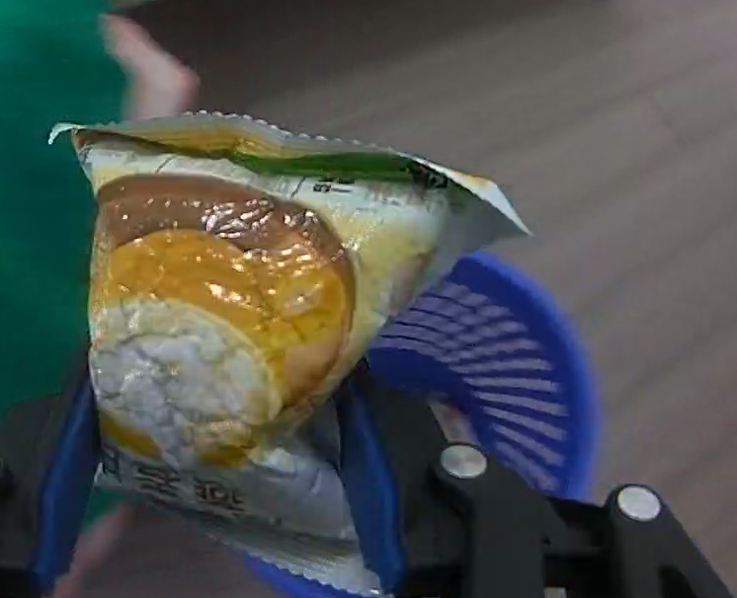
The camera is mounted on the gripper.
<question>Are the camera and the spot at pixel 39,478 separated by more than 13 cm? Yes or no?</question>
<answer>No</answer>
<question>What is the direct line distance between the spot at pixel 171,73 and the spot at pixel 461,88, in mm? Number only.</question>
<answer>497</answer>
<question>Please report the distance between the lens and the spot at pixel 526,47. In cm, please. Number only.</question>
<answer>85.3</answer>
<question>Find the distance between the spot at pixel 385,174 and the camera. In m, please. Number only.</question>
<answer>0.097</answer>
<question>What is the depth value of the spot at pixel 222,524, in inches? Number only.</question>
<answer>3.9</answer>
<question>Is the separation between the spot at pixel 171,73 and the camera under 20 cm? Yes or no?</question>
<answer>No</answer>
